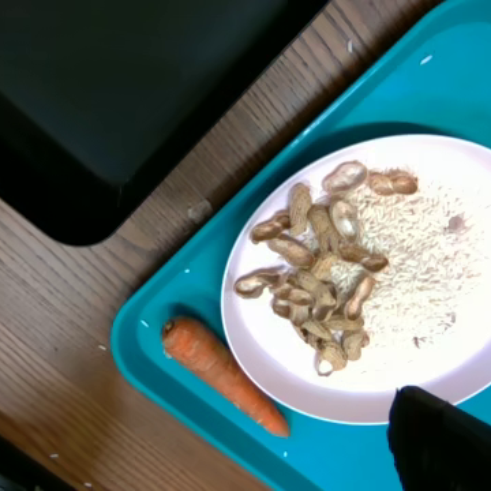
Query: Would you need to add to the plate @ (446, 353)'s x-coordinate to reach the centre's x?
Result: no
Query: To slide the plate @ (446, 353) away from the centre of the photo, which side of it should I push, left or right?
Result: left
